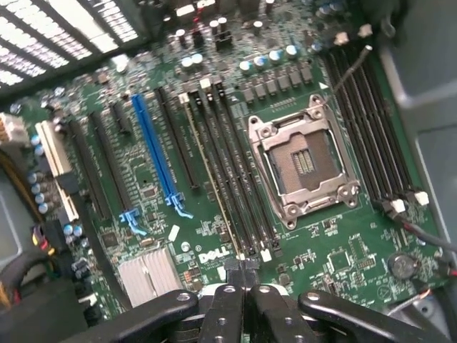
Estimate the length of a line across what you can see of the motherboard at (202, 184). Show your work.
True size ~ 30.6 cm
Opposite edges: (62, 231), (399, 119)
Size in the image = sqrt((399 - 62)**2 + (231 - 119)**2) = 355 px
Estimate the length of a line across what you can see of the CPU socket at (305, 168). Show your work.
True size ~ 8.3 cm
Opposite edges: (287, 115), (320, 208)
Size in the image = sqrt((320 - 287)**2 + (208 - 115)**2) = 99 px
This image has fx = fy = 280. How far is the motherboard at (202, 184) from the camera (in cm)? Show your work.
Depth = focal length * true size / size in the image = 280 * 30.6 / 355 = 24.1 cm
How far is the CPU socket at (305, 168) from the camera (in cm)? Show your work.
Depth = focal length * true size / size in the image = 280 * 8.3 / 99 = 23.5 cm
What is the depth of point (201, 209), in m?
0.245
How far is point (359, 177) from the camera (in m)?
0.243
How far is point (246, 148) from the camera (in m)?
0.243
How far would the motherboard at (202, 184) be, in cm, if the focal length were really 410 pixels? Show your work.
Depth = focal length * true size / size in the image = 410 * 30.6 / 355 = 35.3 cm
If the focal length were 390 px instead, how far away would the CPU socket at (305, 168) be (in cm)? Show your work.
Depth = focal length * true size / size in the image = 390 * 8.3 / 99 = 32.7 cm
